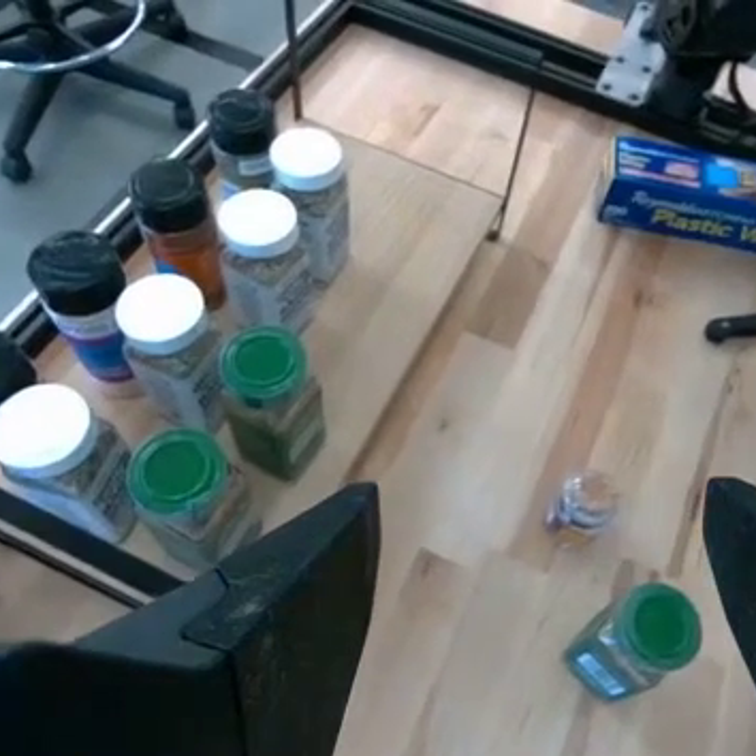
The along-axis distance from the fingertips to the white-capped jar at <63, 451> works out to 0.193m.
Relative to the gripper, the green-capped spice jar at <276, 415> is on the left.
Horizontally, the white-capped jar at <63, 451> is offset from the gripper to the left.
The forward distance from the fingertips along the gripper's axis to the green-capped spice jar at <276, 415> is 0.243m.
